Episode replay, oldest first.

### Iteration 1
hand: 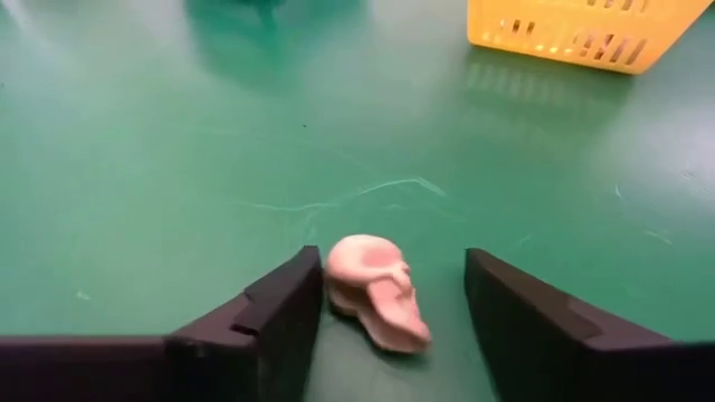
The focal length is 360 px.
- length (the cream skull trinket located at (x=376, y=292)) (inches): 1.2

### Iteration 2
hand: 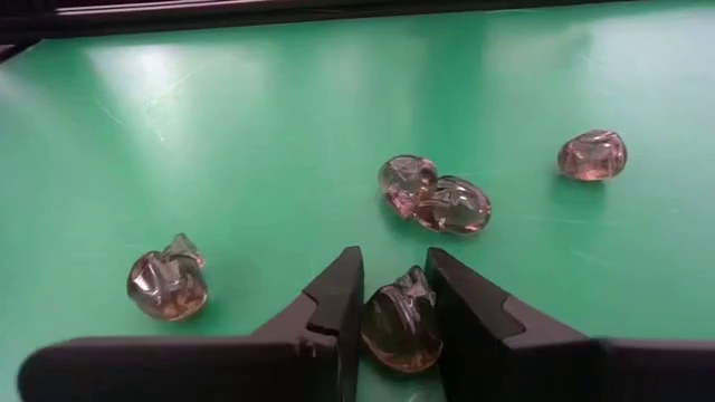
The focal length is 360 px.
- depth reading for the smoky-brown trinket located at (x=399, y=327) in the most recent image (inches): 3.4
